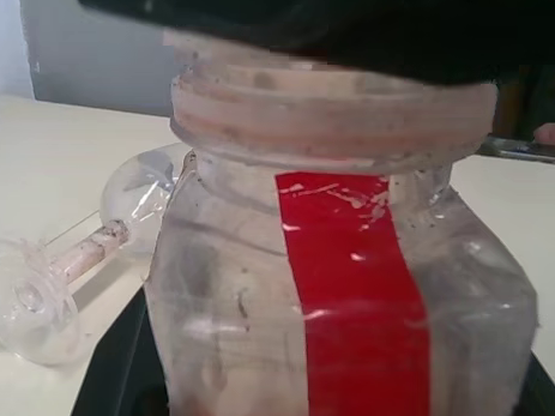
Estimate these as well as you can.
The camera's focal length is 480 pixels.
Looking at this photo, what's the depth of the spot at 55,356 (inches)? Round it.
9
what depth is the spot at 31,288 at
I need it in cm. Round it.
21
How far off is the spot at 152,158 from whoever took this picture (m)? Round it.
0.30
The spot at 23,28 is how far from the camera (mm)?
744
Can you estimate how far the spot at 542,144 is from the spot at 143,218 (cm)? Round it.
94
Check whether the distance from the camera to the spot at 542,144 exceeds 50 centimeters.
Yes
